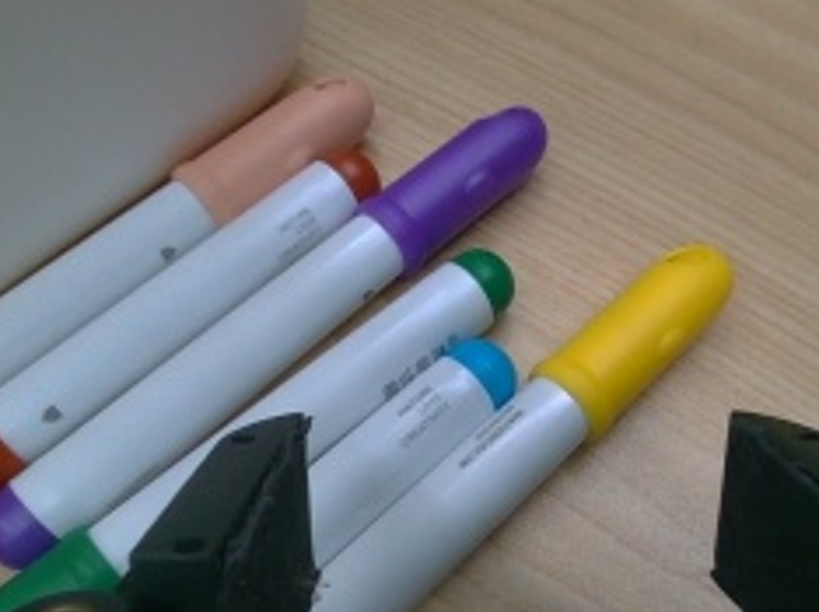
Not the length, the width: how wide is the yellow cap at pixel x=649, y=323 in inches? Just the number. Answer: 0.6
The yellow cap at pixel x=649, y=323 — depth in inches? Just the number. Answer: 5.5
